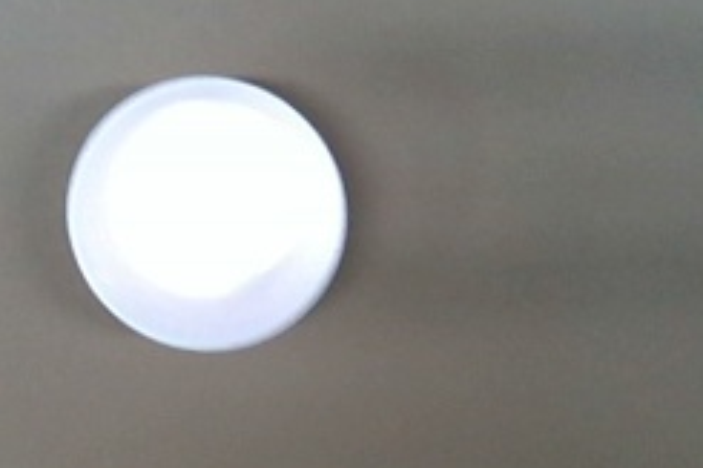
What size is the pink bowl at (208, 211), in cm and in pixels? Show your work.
True size ≈ 12.8 cm
Edges: (64, 213), (348, 213)
Size in the image = 348 - 64 = 284 px
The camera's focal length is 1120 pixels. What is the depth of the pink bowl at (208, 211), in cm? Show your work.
Depth = focal length · true size / size in the image = 1120 · 12.8 / 284 = 50.5 cm
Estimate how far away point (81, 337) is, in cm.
53.6
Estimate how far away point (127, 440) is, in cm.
55.1
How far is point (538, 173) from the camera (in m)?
0.518
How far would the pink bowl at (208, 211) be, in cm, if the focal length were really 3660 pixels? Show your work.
Depth = focal length · true size / size in the image = 3660 · 12.8 / 284 = 165.0 cm
